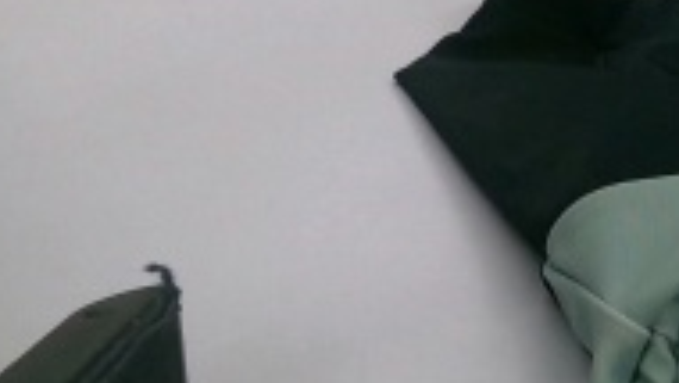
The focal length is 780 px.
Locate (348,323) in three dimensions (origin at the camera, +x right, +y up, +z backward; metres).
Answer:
(0.002, -0.032, -0.184)

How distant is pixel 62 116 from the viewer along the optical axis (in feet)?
0.830

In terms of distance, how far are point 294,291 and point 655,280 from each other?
88 mm

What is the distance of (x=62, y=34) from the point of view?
296mm

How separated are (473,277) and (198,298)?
0.069 m

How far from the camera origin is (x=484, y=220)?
215 mm

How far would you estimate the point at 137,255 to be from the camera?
0.667ft

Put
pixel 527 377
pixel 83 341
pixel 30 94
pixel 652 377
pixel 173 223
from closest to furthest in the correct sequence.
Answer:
1. pixel 83 341
2. pixel 652 377
3. pixel 527 377
4. pixel 173 223
5. pixel 30 94

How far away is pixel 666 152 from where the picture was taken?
0.188 metres

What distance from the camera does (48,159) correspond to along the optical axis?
23.5 cm

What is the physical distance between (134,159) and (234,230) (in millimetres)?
44

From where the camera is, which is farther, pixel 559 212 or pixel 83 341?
pixel 559 212

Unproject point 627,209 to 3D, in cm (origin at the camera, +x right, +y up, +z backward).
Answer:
(6.1, -0.4, -16.0)

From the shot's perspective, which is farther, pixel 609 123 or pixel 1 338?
pixel 609 123

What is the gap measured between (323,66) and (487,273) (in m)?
0.113

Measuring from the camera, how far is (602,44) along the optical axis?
0.901ft

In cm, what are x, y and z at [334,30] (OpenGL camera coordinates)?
(-0.1, 6.0, -30.3)

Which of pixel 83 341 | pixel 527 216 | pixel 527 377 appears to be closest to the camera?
pixel 83 341

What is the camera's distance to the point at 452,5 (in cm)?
32.2

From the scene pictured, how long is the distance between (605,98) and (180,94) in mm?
135

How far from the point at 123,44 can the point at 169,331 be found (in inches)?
8.55

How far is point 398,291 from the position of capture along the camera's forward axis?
193 mm

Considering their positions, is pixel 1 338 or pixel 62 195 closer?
pixel 1 338
